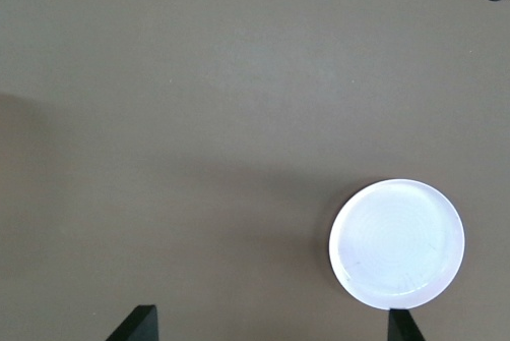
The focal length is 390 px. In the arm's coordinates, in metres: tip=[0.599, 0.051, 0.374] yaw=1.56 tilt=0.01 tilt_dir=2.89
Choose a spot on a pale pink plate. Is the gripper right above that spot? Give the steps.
Pale pink plate: at (396, 244)
Going straight down, the gripper lands at: (291, 187)
Offset right in the image: about 0.146 m
Offset up in the image: about -0.082 m
Image right, in the arm's axes = (cos(yaw), sin(yaw)) = (cos(1.56), sin(1.56)) = (0.011, 1.000)
Image up, in the arm's axes = (-sin(yaw), cos(yaw)) = (-1.000, 0.011)
Move = offset right * image right + offset up * image up = 0.146 * (0.011, 1.000) + (-0.082) * (-1.000, 0.011) = (0.084, 0.145) m
New position = tip + move = (0.599, 0.051) + (0.084, 0.145) = (0.683, 0.196) m
Length of the move = sqrt(0.084^2 + 0.145^2) = 0.168 m
Lined up (within 0.02 m)? 0.168 >= 0.02, so no
